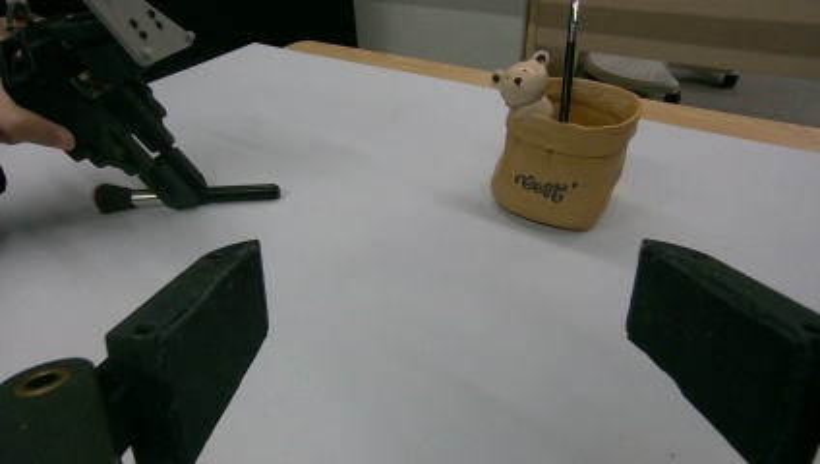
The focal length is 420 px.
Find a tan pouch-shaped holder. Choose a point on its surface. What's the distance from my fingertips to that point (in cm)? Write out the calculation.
Where the fingertips would meet: at (442, 263), depth ≈ 11.2 cm
Tan pouch-shaped holder: at (559, 167), depth ≈ 25.0 cm
Forward = object depth - fingertip depth = 25.0 - 11.2 = 13.8 cm
Right of the fingertips ≈ 8.1 cm
Down from the fingertips ≈ -4.7 cm
Total distance = √(forward² + right² + down²) = √(13.8² + 8.1² + (-4.7)²) = 16.7 cm
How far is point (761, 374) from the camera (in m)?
0.07
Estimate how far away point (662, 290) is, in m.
0.09
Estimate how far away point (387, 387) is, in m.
0.20
